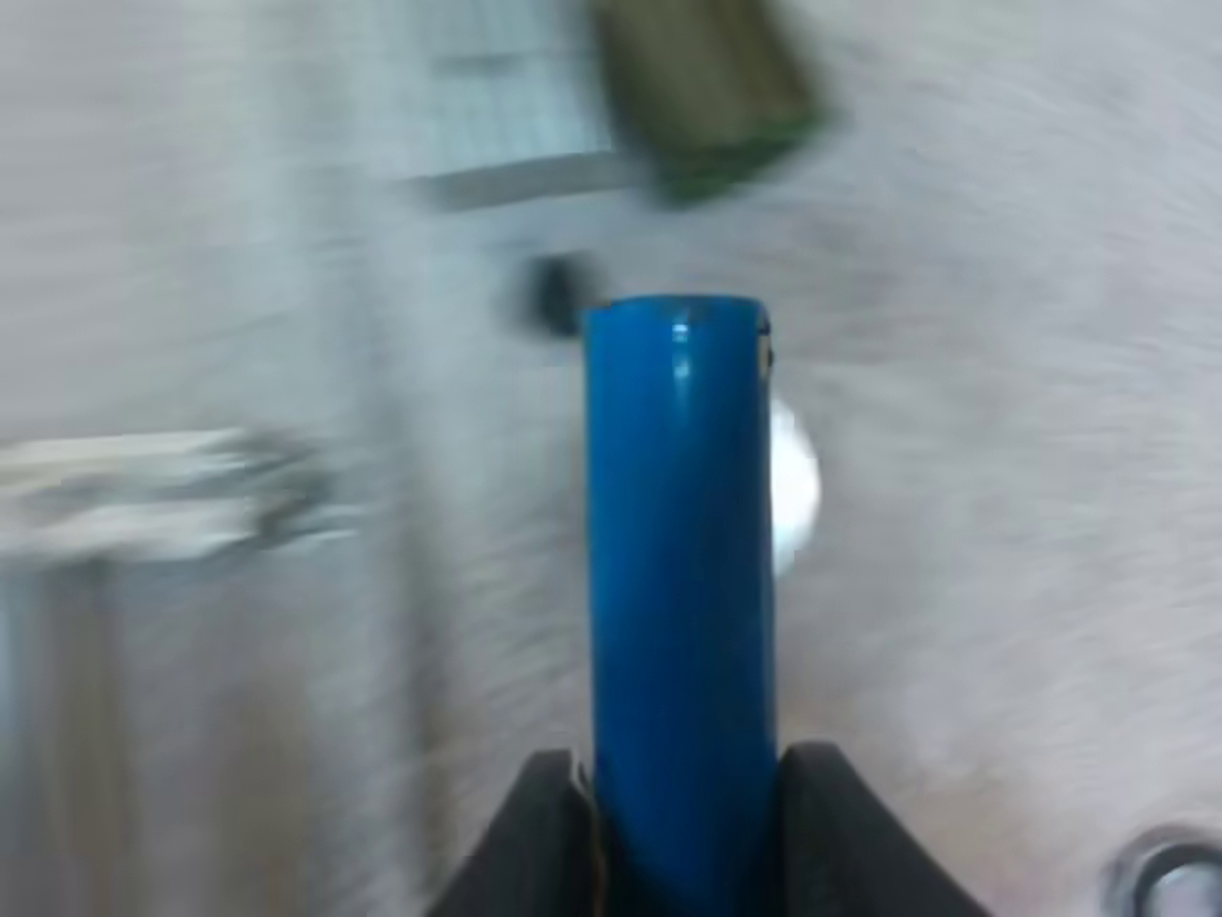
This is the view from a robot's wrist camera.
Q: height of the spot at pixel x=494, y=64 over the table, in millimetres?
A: Relative to the table, the height of the spot at pixel x=494, y=64 is 27 mm.
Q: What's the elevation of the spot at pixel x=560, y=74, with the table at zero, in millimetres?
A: The spot at pixel x=560, y=74 is 28 mm above the table.
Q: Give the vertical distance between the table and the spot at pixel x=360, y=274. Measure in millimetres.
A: Relative to the table, the height of the spot at pixel x=360, y=274 is 0 mm.
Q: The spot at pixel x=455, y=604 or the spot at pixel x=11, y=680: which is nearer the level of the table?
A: The one that's lower is the spot at pixel x=455, y=604.
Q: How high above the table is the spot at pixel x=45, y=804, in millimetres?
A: Measured up from the table, the spot at pixel x=45, y=804 is at 18 mm.
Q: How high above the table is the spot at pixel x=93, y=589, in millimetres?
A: Measured up from the table, the spot at pixel x=93, y=589 is at 19 mm.
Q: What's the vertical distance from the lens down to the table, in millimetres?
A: The lens's height over the table is 244 mm.
